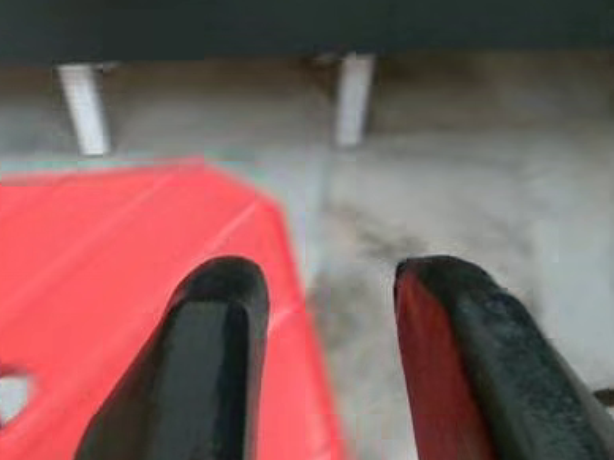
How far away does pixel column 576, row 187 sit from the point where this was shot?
~39.4 inches
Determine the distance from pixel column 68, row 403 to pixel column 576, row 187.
~37.0 inches
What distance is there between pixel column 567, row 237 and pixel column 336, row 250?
~13.5 inches
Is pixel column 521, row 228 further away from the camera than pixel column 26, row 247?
Yes
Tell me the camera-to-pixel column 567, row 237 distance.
~36.6 inches
